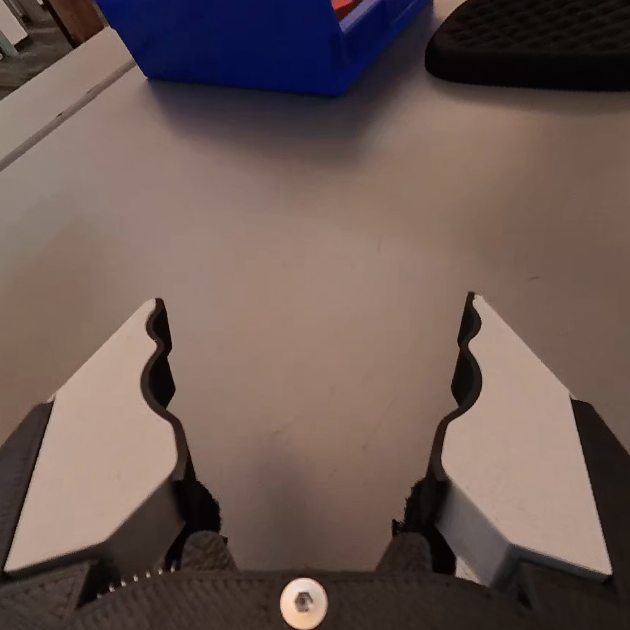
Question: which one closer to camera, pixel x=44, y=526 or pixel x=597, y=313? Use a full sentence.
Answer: Pixel x=44, y=526 and pixel x=597, y=313 differ in depth, and the closer of them is pixel x=44, y=526.

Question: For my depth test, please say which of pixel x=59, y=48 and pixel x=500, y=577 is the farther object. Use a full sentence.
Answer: Of the two, pixel x=59, y=48 and pixel x=500, y=577, the farther is pixel x=59, y=48.

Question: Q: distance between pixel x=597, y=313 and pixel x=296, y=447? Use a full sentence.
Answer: Pixel x=597, y=313 and pixel x=296, y=447 are 14.8 cm apart.

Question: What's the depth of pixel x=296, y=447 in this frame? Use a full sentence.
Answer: From the lens, pixel x=296, y=447 is about 17.4 cm away.

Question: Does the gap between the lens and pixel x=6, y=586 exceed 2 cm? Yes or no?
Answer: yes

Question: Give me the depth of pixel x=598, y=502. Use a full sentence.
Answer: The distance between the lens and pixel x=598, y=502 is 6.4 cm.

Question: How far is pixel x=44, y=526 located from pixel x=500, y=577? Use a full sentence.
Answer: The 3D distance between pixel x=44, y=526 and pixel x=500, y=577 comes to 7.2 cm.

